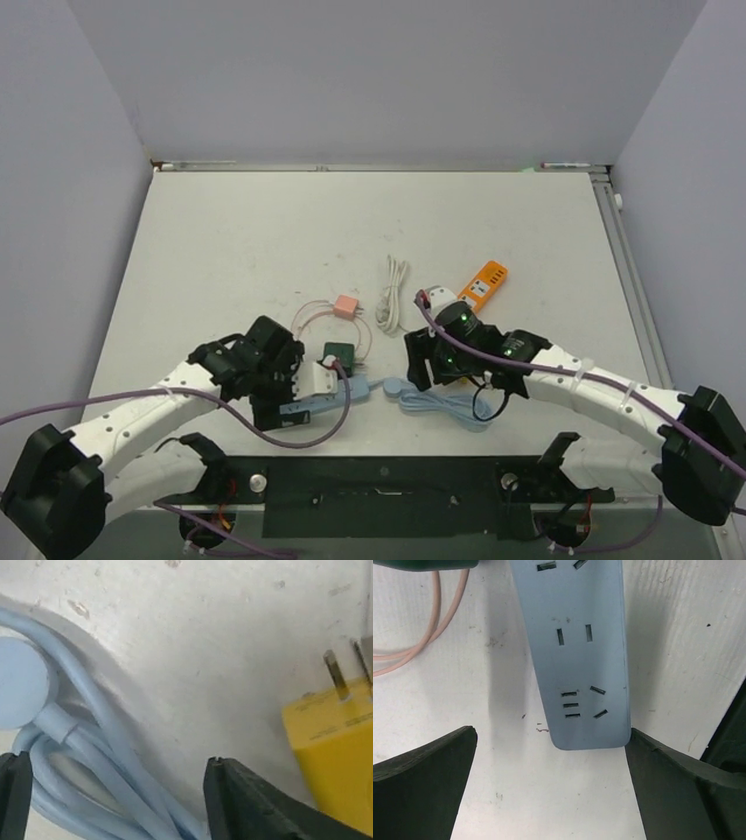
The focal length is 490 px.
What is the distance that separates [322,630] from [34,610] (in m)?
0.121

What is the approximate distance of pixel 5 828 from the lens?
0.115 meters

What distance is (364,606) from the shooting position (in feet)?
0.634

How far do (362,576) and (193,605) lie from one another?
64 millimetres

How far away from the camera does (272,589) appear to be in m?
0.195

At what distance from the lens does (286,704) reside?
20.4 centimetres

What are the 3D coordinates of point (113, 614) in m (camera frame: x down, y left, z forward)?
(-0.037, 0.032, 0.204)

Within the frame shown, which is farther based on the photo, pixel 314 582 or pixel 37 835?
pixel 37 835

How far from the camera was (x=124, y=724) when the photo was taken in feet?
0.702

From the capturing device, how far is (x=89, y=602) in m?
0.204

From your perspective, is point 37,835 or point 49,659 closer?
point 49,659

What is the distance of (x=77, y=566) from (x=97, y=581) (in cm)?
1.1

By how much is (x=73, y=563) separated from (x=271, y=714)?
104 millimetres

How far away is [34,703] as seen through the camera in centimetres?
17.9

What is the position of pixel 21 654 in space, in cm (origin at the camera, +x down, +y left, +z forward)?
(-1.7, 6.2, 17.7)

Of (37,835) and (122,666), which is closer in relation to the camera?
(122,666)

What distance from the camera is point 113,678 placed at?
0.210 m

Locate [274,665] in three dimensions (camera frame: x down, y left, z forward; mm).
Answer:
(-14, -35, 201)

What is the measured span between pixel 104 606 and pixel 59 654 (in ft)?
0.100

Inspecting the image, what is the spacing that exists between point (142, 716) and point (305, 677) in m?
0.070

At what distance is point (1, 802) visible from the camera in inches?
4.39
